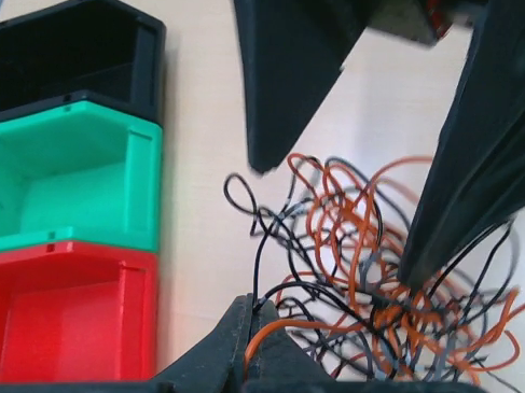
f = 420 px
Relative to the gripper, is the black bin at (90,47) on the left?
yes
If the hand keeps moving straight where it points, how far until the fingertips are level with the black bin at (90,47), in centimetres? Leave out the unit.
35.5
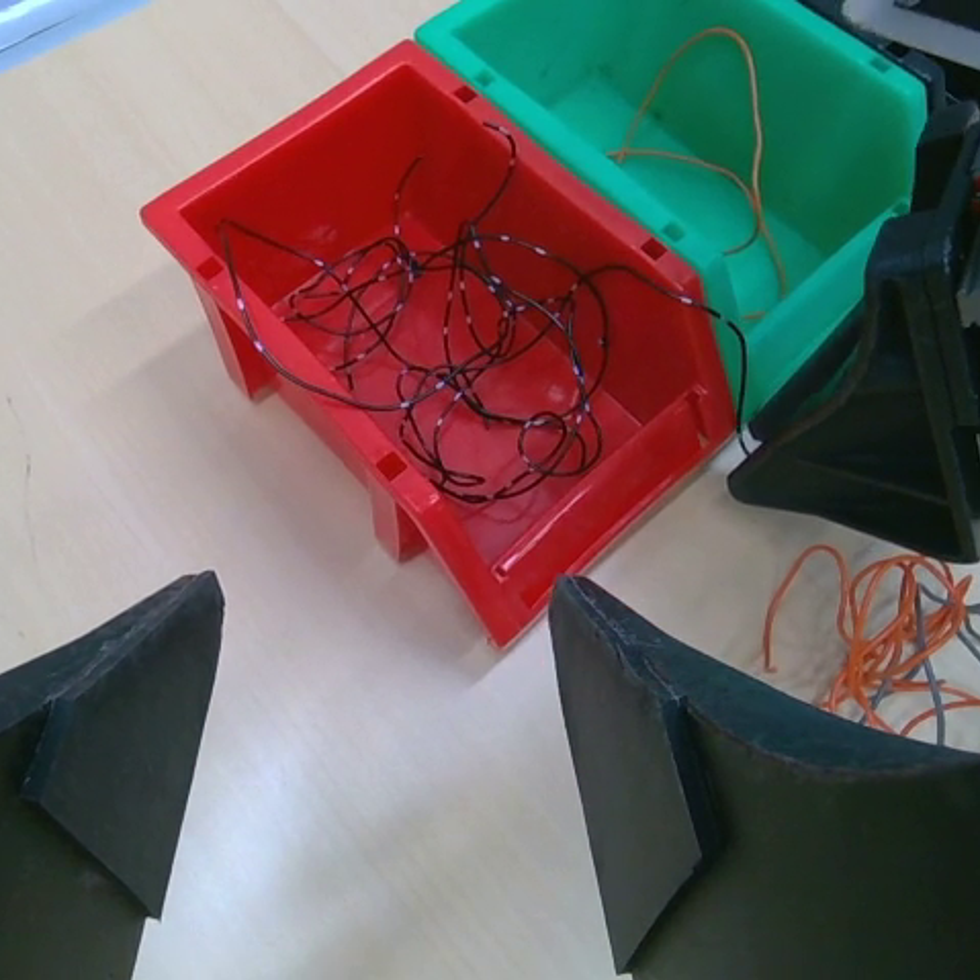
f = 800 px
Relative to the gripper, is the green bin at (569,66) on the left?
no
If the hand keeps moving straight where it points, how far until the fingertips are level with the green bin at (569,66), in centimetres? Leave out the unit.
28.9
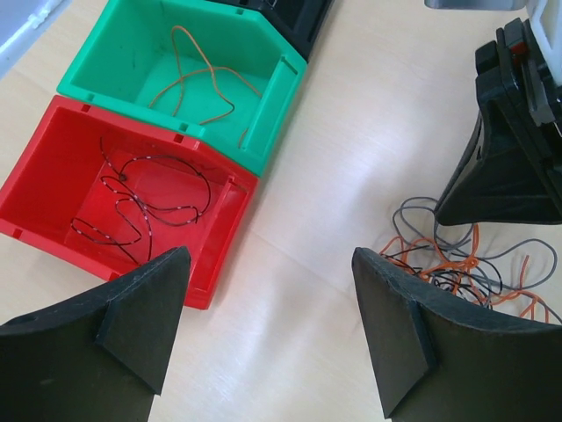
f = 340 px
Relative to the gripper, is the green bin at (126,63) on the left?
yes
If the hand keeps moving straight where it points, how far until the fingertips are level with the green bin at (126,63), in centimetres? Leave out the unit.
24.4
